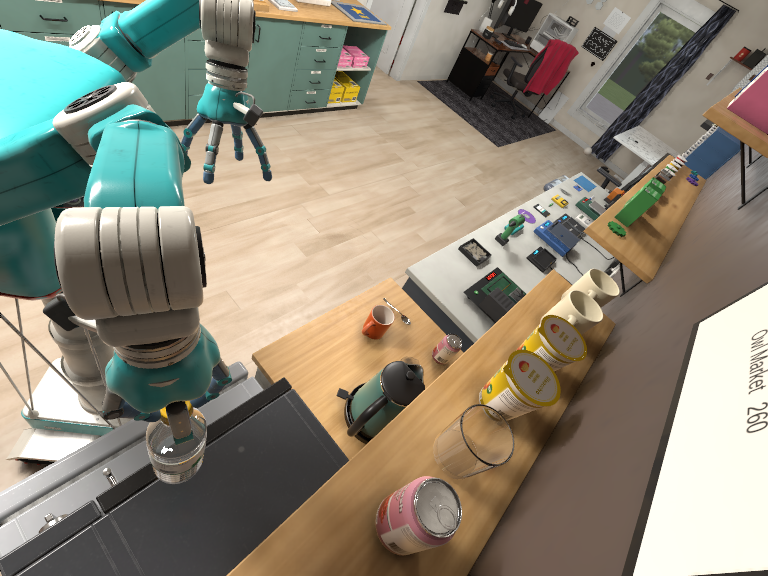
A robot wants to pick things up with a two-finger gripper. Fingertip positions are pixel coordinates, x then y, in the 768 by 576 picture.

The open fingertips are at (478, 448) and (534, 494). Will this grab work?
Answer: No

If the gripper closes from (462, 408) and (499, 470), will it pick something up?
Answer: Yes

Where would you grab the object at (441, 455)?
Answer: [[457, 410], [495, 473]]

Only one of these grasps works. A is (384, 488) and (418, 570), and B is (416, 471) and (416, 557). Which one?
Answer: B

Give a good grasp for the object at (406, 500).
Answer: [[407, 472], [439, 559]]

